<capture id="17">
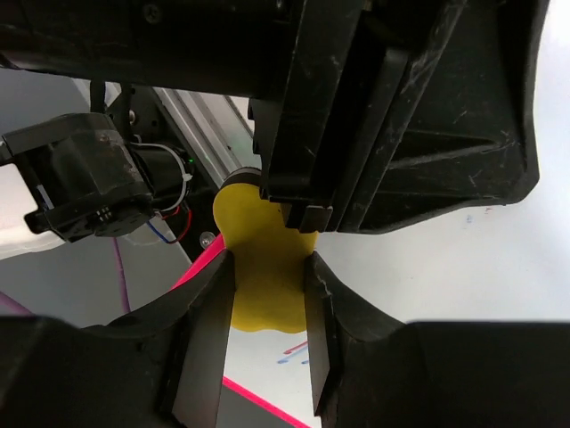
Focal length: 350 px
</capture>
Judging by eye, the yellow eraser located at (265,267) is 13.8 centimeters from the camera.
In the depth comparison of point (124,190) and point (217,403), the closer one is point (217,403).
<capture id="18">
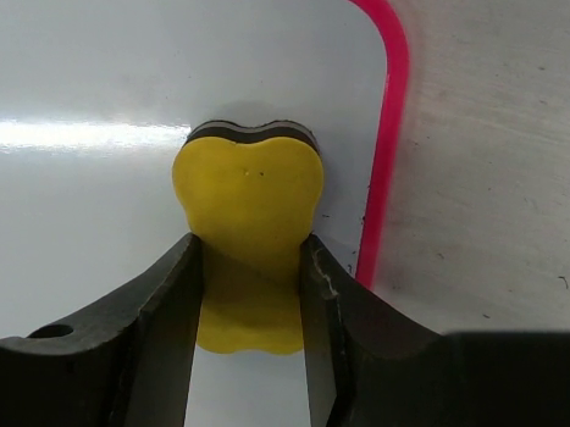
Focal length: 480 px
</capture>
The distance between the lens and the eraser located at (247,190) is 13.0 centimeters.
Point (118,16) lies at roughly 14.4 centimeters from the camera.
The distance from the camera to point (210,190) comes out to 12.9 centimeters.
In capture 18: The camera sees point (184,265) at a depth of 11.5 centimeters.
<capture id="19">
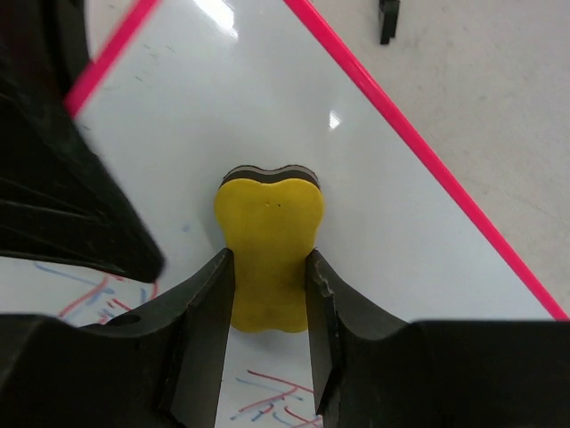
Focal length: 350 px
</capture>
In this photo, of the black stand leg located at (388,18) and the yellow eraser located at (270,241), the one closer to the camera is the yellow eraser.
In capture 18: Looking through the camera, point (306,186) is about 13.0 centimeters away.
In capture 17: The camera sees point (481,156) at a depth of 10.5 centimeters.
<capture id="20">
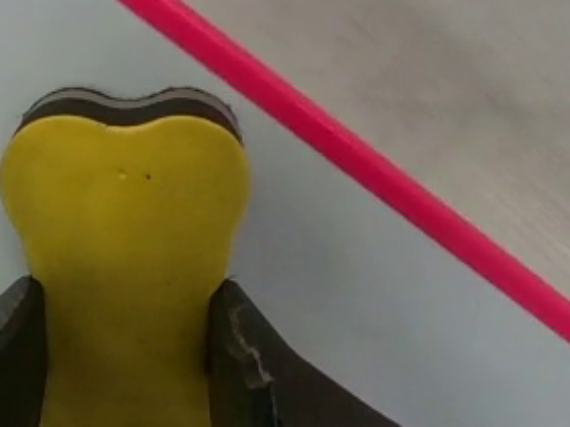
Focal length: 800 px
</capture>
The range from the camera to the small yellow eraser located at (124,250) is 13.0 centimeters.
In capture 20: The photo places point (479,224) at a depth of 33.2 centimeters.
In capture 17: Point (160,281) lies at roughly 39.3 centimeters from the camera.
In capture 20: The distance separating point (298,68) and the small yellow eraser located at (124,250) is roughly 23.0 centimeters.
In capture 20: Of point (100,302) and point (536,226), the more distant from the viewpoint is point (536,226).
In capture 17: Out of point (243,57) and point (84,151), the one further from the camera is point (84,151).
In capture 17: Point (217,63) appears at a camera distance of 7.0 centimeters.
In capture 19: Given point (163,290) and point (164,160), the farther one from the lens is point (163,290).
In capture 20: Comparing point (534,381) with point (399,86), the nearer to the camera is point (534,381).
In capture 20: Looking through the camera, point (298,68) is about 34.8 centimeters away.
